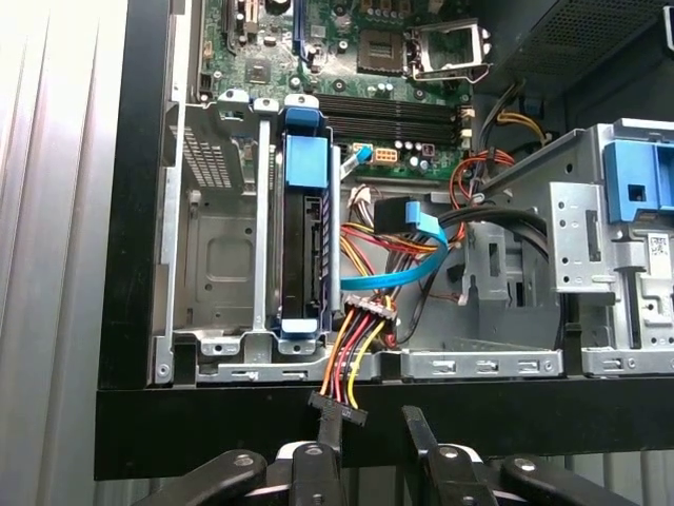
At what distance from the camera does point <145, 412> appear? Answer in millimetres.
It's about 171 millimetres away.

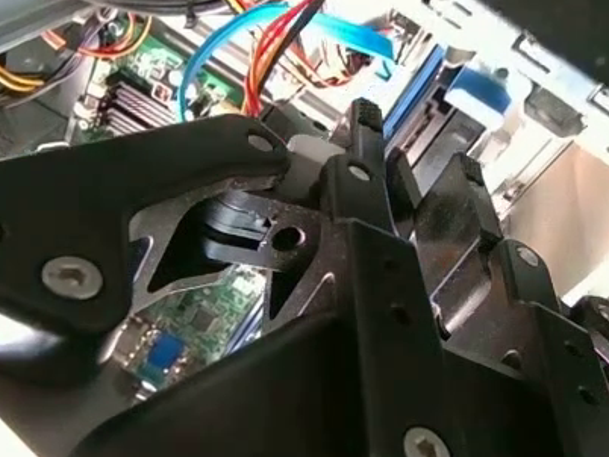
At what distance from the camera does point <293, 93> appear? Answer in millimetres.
It's about 336 millimetres away.

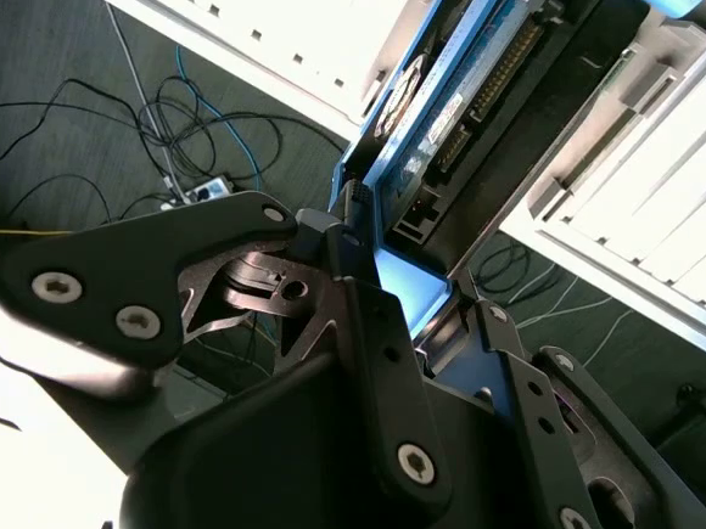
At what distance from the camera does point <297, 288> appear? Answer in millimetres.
It's about 118 millimetres away.

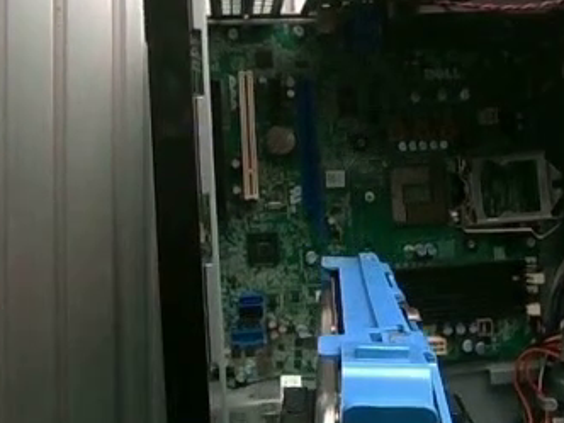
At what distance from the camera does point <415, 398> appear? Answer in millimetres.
It's about 123 millimetres away.

